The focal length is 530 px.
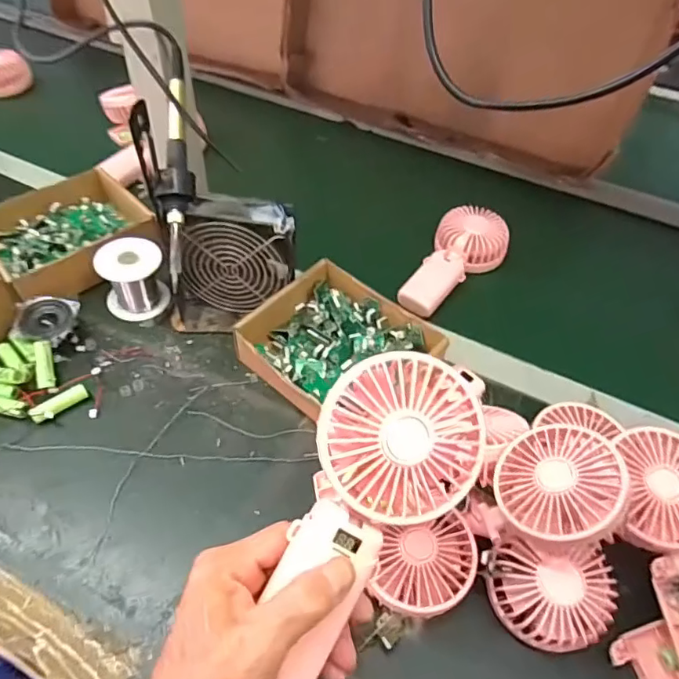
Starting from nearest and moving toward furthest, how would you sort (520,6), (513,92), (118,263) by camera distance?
(118,263) → (520,6) → (513,92)

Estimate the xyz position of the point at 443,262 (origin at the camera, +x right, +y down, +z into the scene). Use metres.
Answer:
(0.121, -0.090, 0.618)

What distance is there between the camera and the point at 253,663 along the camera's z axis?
0.24 meters

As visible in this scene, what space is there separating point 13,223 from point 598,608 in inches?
27.28

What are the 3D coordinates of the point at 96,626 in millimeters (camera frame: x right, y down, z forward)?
(-178, 210, 387)

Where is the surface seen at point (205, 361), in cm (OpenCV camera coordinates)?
(-13.8, 2.2, 54.2)

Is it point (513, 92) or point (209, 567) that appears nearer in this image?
point (209, 567)

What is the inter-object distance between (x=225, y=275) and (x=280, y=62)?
1.579ft

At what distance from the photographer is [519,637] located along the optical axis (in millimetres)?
392

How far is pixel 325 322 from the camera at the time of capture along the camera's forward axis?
55.5 centimetres

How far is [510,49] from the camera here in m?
0.81

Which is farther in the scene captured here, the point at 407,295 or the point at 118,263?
the point at 407,295

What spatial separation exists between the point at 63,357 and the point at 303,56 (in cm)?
60.9

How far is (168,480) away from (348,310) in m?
0.24

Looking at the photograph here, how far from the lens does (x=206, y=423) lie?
498 millimetres

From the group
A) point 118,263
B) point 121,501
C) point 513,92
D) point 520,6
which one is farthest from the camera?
point 513,92

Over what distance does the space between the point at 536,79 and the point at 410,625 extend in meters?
0.77

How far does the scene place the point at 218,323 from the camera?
22.68 inches

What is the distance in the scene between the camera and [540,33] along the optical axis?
757 millimetres

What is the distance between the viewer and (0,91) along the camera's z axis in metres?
0.87

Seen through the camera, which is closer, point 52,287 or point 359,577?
point 359,577

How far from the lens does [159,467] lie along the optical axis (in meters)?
0.47

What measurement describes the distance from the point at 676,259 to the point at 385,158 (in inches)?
17.67
